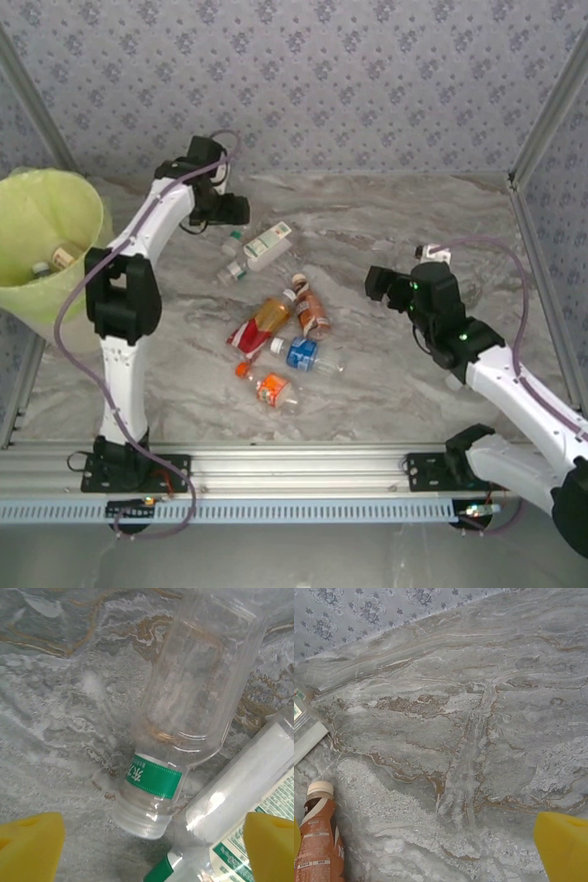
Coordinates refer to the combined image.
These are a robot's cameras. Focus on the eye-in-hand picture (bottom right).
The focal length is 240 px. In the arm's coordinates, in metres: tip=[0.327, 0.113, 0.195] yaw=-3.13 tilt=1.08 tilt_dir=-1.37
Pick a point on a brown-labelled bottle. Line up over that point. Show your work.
Brown-labelled bottle: pixel (318, 838)
Where the gripper would land: (479, 869)
Error right in the image ≈ -0.154 m
Error up in the image ≈ 0.031 m
Image right, in the arm's axes = (cos(yaw), sin(yaw)) = (cos(-3.13), sin(-3.13)) = (-1.000, -0.012)
Image up, in the arm's axes = (-sin(yaw), cos(yaw)) = (0.012, -1.000)
Move = error right × image right + error up × image up = -0.154 × (-1.000, -0.012) + 0.031 × (0.012, -1.000) = (0.154, -0.029) m
New position = tip + move = (0.327, 0.113) + (0.154, -0.029) = (0.481, 0.084) m
Distance to move = √(0.154² + (-0.029)²) = 0.157 m
Lined up before the move (within 0.02 m)? 0.157 ≥ 0.02, so no
